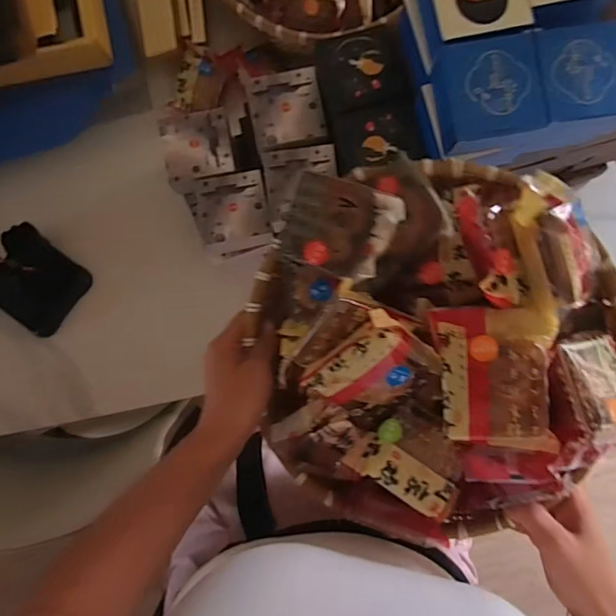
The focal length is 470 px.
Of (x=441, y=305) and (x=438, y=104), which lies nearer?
(x=441, y=305)

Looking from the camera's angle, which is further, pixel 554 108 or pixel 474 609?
pixel 554 108

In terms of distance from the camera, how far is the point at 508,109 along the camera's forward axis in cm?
43.2

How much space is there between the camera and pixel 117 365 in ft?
2.547

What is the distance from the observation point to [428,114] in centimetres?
48.4

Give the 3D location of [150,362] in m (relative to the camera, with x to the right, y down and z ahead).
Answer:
(-0.263, 0.093, 0.802)

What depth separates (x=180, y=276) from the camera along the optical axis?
81.2 centimetres

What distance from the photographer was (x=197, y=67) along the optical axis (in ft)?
2.380

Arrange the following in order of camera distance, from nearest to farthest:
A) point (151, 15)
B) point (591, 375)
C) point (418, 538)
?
point (591, 375)
point (418, 538)
point (151, 15)

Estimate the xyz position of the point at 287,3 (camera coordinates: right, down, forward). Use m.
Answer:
(-0.027, -0.408, 0.662)

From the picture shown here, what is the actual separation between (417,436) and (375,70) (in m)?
0.392

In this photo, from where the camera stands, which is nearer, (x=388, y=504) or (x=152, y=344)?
(x=388, y=504)

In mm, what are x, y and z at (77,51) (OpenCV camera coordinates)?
(-298, -331, 650)

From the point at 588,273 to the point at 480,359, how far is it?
11.2cm

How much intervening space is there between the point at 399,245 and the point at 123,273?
1.723ft

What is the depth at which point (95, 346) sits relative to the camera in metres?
0.761

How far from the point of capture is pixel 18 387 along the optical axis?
73.3 centimetres

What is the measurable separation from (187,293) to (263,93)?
367mm

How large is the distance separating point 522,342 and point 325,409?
16.9 centimetres

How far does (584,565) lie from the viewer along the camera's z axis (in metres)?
0.348

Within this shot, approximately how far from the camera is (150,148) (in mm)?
759

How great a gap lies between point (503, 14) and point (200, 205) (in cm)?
38.2

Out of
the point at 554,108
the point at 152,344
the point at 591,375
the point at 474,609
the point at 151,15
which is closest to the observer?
the point at 474,609
